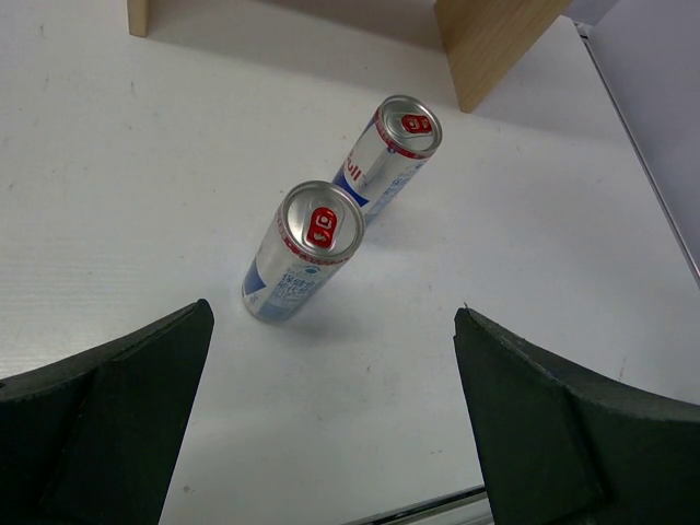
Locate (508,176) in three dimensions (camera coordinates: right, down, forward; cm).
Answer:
(20.1, -11.1, 53.6)

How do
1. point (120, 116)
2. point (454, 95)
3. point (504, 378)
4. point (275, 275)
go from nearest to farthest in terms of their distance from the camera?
point (504, 378) < point (275, 275) < point (120, 116) < point (454, 95)

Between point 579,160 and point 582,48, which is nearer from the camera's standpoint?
point 579,160

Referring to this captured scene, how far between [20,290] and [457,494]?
0.364 m

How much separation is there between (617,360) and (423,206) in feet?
0.940

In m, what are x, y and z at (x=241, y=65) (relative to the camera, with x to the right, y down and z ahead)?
(-0.110, -0.206, 0.438)

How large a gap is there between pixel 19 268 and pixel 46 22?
23.3 centimetres

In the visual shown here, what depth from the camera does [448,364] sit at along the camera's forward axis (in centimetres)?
39.7

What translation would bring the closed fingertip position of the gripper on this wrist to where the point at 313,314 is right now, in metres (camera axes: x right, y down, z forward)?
(-0.024, 0.024, 0.215)

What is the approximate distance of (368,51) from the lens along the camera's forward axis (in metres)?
0.524

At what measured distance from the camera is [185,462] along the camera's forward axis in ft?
0.942

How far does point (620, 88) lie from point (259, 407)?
2.810 feet

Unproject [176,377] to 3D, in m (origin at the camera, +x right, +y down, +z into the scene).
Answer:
(-0.049, 0.032, 0.121)

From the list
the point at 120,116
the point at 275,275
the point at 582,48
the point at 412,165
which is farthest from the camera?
the point at 582,48

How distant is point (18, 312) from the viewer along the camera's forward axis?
0.283 metres

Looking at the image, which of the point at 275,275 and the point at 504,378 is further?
the point at 275,275

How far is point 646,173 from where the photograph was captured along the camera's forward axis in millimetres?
681

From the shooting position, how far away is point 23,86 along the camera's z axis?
1.126ft

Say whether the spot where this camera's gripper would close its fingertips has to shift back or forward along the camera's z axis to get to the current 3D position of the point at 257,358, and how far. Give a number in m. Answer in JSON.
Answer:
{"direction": "forward", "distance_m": 0.183}

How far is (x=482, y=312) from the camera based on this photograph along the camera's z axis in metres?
0.436

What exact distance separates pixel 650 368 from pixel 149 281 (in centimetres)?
55.0

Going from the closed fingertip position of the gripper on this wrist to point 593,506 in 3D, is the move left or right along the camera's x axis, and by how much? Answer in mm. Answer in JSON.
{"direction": "right", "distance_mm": 46}

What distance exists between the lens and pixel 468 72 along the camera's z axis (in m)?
0.540

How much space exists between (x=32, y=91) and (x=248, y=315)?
254 millimetres

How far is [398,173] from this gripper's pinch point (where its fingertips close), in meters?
0.193

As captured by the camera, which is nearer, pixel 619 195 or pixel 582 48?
pixel 619 195

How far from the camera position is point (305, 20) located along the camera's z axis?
0.503 meters
